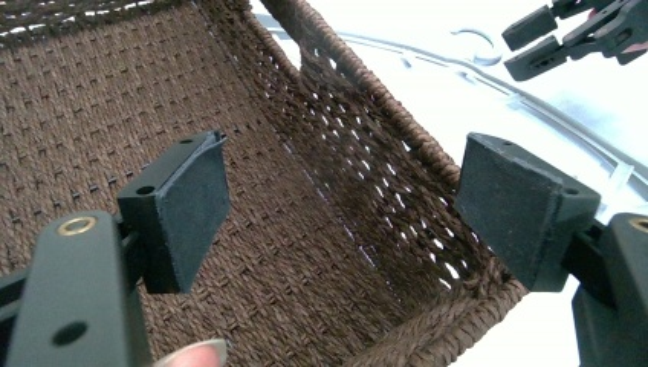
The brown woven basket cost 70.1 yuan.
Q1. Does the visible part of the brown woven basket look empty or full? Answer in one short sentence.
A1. The visible part of the basket looks empty.

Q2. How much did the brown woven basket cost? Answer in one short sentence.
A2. The brown woven basket cost 70.1 yuan.

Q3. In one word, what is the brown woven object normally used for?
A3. Storage

Q4. distance camera pixel (514, 25)
In centimetres, please.
A4. 30.1 centimeters.

Q5. How far into the scene is the basket near (306, 253), counting from the camera, in centimetres?
A5. 22.1 centimeters.

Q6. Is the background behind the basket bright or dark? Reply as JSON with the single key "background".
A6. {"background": "bright"}

Q7. Estimate the extra distance from the camera to pixel (479, 84) compared with pixel (249, 164). In centimetres, please.
A7. 7.9 centimeters.

